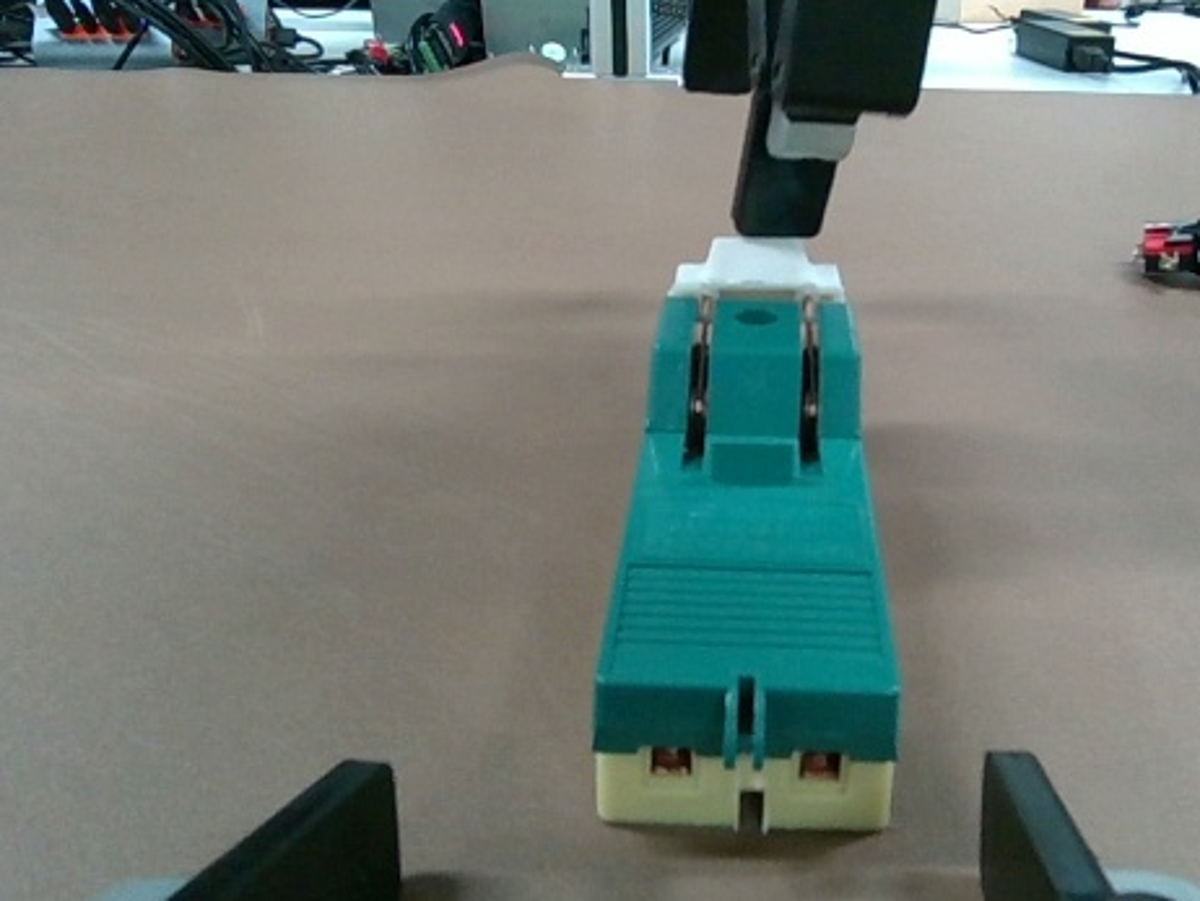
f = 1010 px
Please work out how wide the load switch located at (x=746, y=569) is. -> 1.6 inches
